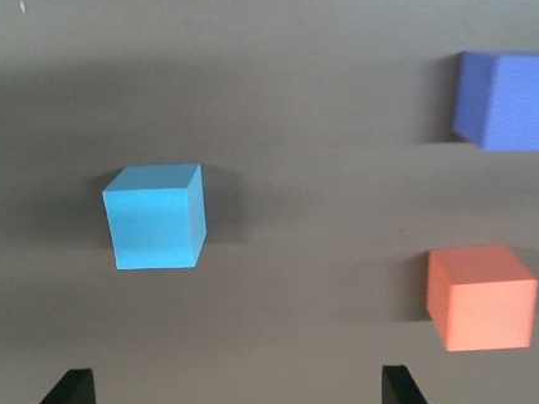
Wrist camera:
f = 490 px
Does the orange block located at (482, 291) measure less than 40 mm from side to side?
a) No
b) Yes
-> a
At what distance from the camera does the blue block located at (155, 202) appear?
a) 197 mm
b) 335 mm
-> b
